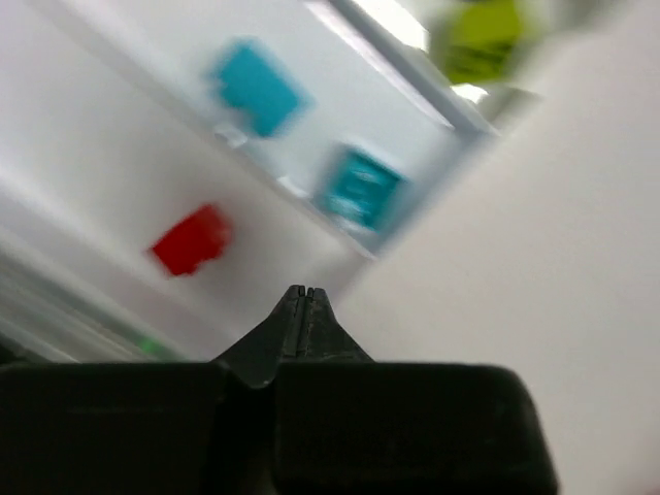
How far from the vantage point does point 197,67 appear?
19.8cm

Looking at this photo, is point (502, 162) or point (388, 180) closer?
point (388, 180)

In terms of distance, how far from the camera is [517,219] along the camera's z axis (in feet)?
0.765

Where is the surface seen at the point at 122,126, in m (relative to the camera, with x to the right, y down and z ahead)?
(-0.103, -0.064, 0.206)

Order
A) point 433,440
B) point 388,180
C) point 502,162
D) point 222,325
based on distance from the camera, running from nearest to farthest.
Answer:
point 433,440 < point 388,180 < point 502,162 < point 222,325

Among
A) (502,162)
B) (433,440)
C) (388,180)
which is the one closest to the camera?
(433,440)

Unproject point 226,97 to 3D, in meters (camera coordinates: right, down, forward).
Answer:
(-0.034, -0.055, 0.145)

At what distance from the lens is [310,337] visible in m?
0.095

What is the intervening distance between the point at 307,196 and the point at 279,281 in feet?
0.175

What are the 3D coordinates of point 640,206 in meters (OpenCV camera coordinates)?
(0.185, -0.026, 0.233)

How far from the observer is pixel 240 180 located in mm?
218

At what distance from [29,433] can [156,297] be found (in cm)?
22.1

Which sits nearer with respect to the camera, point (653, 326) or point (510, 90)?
point (510, 90)

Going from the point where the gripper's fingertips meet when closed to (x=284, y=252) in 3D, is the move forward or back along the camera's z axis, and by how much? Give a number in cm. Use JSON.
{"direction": "forward", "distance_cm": 8.3}

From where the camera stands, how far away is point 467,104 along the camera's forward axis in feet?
0.684

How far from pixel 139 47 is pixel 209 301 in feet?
0.455

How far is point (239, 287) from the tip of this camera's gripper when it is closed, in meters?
0.100

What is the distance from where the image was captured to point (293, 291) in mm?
139

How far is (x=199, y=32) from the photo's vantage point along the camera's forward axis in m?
0.193

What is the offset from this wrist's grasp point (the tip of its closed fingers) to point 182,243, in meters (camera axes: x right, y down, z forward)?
(-0.063, -0.020, 0.047)

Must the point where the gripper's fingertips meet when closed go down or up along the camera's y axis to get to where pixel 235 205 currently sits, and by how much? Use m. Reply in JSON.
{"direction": "up", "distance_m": 0.042}

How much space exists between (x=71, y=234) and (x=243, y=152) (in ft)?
0.355

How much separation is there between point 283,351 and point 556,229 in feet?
0.694

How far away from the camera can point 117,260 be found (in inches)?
9.08

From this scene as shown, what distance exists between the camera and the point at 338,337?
95 mm

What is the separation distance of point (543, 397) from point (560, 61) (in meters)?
0.215
